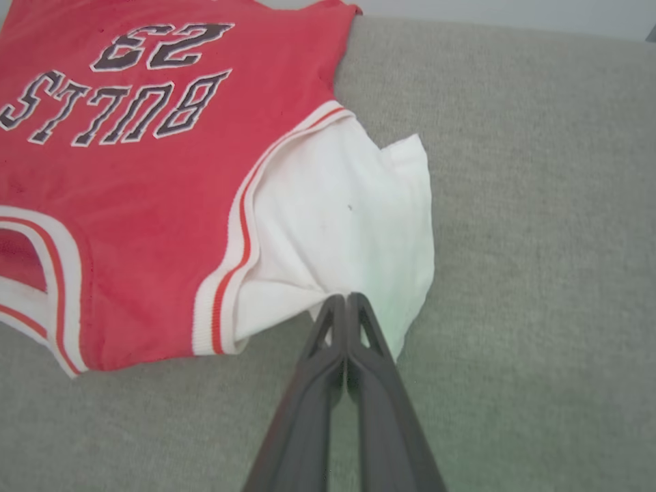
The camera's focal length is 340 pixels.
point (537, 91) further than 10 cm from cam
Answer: yes
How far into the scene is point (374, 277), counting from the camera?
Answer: 13.5 cm
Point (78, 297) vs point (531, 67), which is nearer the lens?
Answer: point (78, 297)
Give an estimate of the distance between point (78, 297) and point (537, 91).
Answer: 29.2 cm
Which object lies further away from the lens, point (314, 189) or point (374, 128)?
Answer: point (374, 128)
